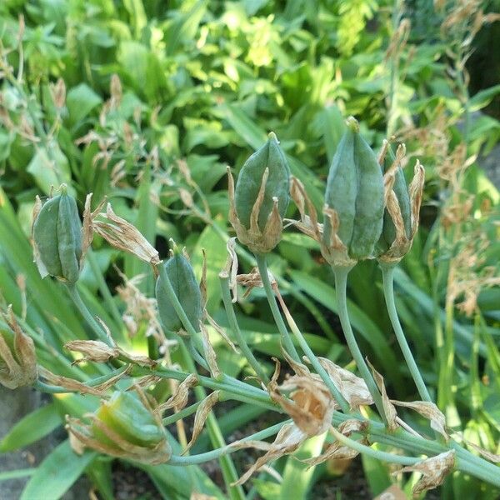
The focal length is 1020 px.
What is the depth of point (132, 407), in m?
0.17
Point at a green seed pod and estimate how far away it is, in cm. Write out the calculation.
Pixel: (352, 201)
Edges: (348, 264), (357, 122)
Size in the image = √((357 - 348)² + (264 - 122)²) = 142 px
True size ≈ 2.4 cm
Distance = focal length · true size / size in the image = 1020 · 2.4 / 142 = 17.2 cm
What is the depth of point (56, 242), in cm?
19.5
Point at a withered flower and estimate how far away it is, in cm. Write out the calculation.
Pixel: (398, 206)
Edges: (396, 263), (402, 144)
Size in the image = √((402 - 396)² + (263 - 144)²) = 119 px
True size ≈ 2.2 cm
Distance = focal length · true size / size in the image = 1020 · 2.2 / 119 = 18.9 cm
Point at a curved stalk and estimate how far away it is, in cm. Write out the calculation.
Pixel: (352, 337)
Edges: (333, 267), (385, 422)
Size in the image = √((385 - 333)² + (422 - 267)²) = 163 px
True size ≈ 3.0 cm
Distance = focal length · true size / size in the image = 1020 · 3.0 / 163 = 18.8 cm
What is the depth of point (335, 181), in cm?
17.4
